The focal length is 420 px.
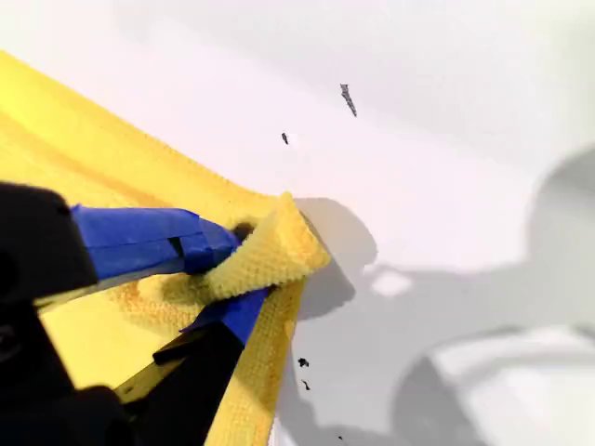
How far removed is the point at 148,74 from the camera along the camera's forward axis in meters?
0.127

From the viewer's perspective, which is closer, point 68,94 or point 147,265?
point 147,265

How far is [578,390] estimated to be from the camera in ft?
0.335

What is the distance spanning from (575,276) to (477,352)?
0.101 feet

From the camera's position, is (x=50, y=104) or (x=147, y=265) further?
(x=50, y=104)

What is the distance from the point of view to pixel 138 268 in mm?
86

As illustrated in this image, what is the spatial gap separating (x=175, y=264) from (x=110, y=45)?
0.078 meters

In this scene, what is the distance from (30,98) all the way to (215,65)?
82 mm

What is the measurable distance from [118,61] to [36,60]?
0.127ft

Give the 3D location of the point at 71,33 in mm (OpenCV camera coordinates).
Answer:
(-74, -61, 135)

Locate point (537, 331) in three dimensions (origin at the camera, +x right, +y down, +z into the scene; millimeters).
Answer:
(57, 26, 101)

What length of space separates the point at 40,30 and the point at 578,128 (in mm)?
160

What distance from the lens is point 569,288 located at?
0.095 m

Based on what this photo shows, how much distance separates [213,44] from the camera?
11.5 cm

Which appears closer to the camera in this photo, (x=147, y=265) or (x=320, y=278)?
(x=147, y=265)

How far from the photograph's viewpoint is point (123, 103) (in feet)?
0.441

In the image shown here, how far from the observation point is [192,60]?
0.390ft

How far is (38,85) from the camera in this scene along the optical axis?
149 mm

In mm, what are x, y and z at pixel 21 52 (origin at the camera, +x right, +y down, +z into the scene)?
(-98, -60, 147)

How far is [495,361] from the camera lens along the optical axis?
0.108 meters

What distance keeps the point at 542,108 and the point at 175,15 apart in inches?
3.77
